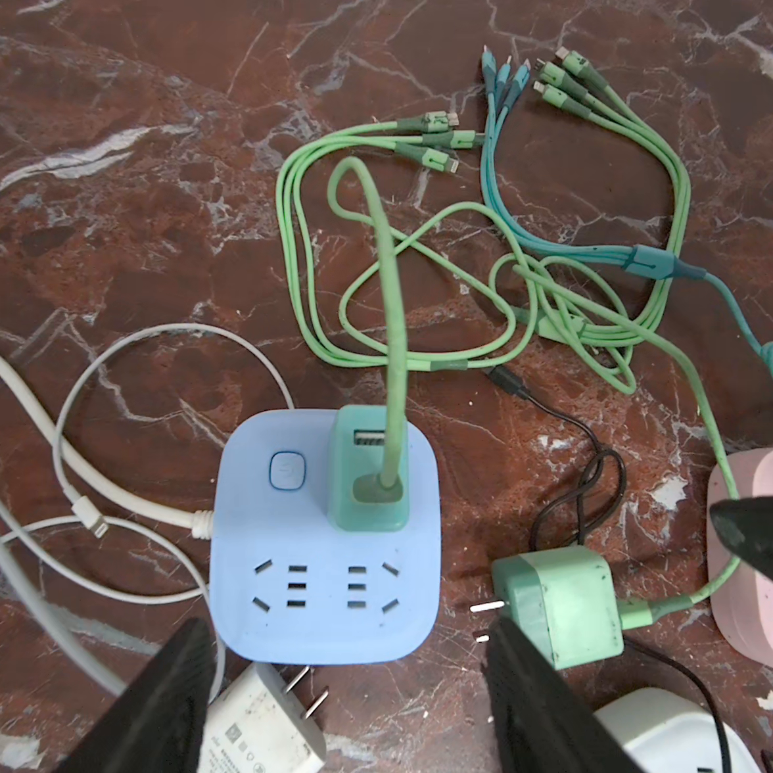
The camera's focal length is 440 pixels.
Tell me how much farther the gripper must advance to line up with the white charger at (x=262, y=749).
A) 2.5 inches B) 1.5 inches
B) 1.5 inches
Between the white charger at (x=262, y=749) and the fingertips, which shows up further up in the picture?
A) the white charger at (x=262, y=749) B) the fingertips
B) the fingertips
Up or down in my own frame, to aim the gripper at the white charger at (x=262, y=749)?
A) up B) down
B) down
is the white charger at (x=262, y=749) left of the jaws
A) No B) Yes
B) Yes
